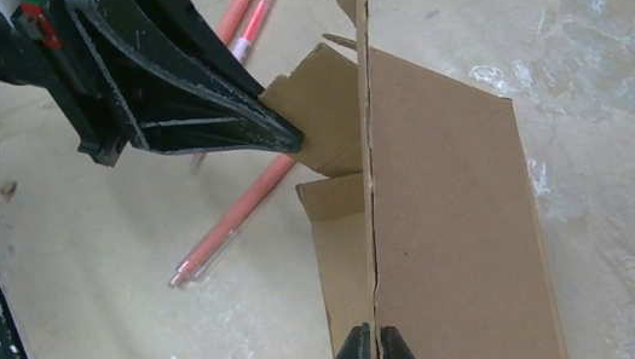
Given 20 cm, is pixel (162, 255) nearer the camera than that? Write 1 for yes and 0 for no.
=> 0
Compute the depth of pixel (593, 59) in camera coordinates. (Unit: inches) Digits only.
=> 12.8
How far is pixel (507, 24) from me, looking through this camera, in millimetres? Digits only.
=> 352
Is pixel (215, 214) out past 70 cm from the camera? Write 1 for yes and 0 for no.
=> 0
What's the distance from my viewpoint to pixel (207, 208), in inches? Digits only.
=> 14.9
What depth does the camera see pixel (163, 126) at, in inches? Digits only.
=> 11.3
